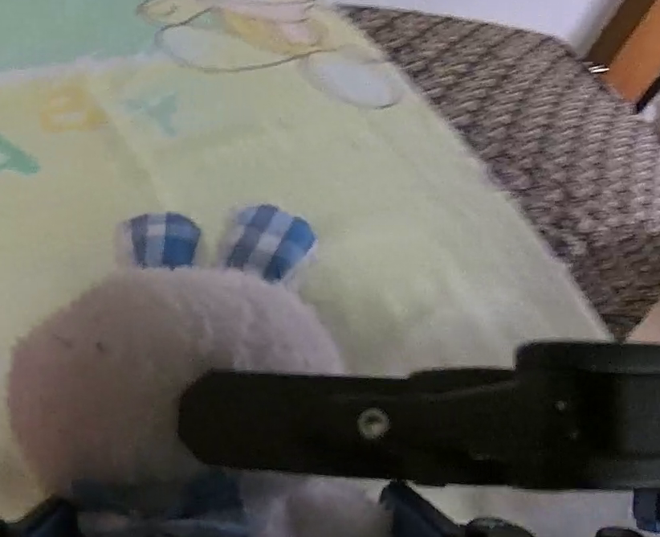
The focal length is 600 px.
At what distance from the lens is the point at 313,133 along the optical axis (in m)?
0.33

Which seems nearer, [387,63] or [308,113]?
[308,113]

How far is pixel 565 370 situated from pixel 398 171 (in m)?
0.26

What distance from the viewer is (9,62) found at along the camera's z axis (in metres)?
0.29

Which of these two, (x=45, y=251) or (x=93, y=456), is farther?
(x=45, y=251)

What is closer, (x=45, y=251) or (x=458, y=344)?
(x=45, y=251)

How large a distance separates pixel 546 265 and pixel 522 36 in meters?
0.80

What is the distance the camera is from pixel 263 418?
0.346ft

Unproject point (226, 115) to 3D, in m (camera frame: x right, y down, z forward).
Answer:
(-0.054, -0.084, 0.315)

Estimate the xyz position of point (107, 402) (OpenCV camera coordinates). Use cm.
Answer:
(-4.5, 2.7, 11.3)

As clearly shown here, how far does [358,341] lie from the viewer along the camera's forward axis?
251mm

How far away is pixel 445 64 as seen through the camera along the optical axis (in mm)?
757

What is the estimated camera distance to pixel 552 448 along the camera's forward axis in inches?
3.26

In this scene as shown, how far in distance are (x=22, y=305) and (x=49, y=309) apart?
1.1 cm

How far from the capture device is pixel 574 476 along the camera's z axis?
8.0 cm

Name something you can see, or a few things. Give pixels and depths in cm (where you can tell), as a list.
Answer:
- plush bunny [173, 368]
- baby blanket [35, 199]: 23.6 cm
- bed [591, 149]: 78.8 cm

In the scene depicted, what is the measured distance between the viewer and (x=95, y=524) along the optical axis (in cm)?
11.5
